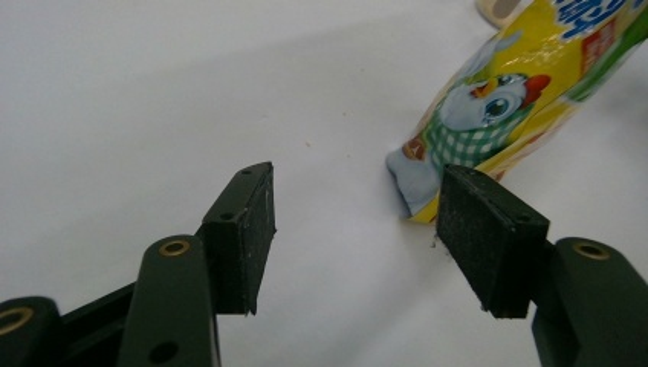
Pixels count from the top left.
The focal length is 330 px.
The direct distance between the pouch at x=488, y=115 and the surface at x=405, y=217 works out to 76mm.
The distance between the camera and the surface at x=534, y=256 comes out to 72mm.
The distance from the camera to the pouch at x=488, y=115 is 146mm.
